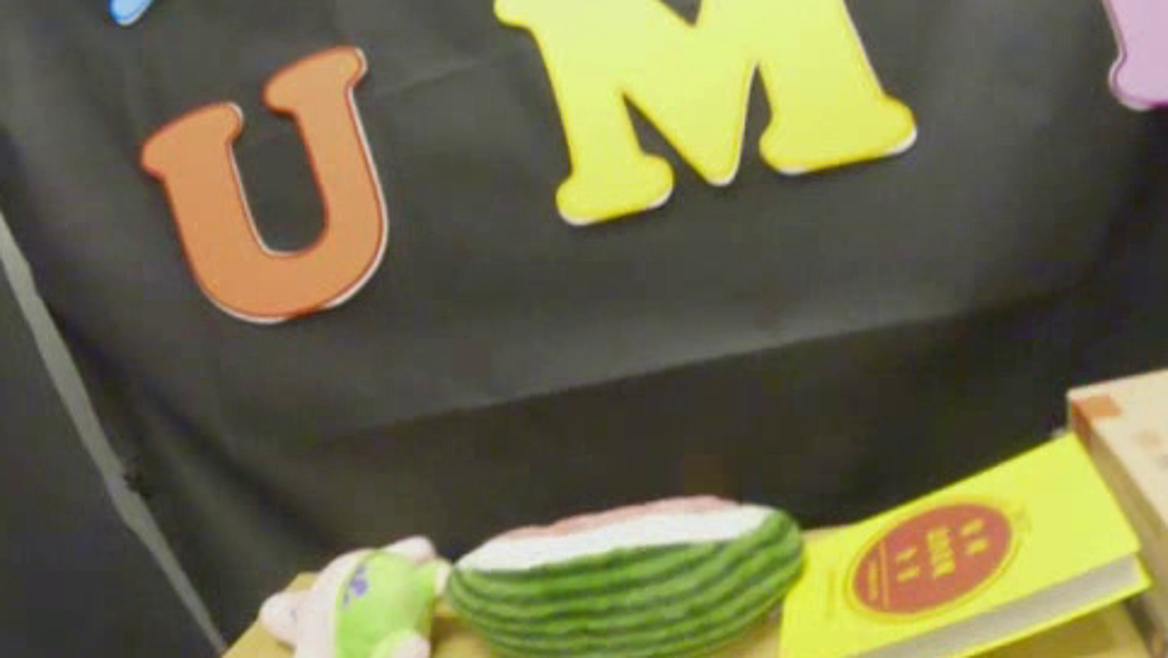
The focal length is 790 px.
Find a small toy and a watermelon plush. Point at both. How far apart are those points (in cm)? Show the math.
Small toy: at (359, 605), depth ≈ 66.7 cm
Watermelon plush: at (625, 579), depth ≈ 57.7 cm
Offset in the image plane ≈ 22.9 cm
Depth offset = 66.7 − 57.7 = 9.0 cm
Total distance = √(offset in the image plane² + depth offset²) = √(22.9² + 9.0²) = 24.6 cm
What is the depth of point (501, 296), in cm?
85.4
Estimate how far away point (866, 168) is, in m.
0.711
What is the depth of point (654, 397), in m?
0.845
